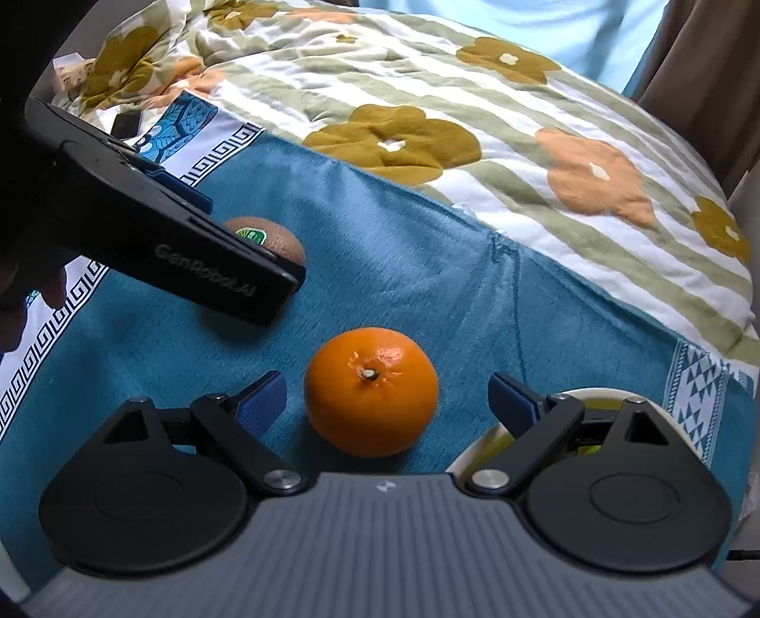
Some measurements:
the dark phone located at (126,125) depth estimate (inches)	24.4
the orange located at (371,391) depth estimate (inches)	5.6
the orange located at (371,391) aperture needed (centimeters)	6.1
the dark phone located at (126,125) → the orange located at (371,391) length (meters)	0.905
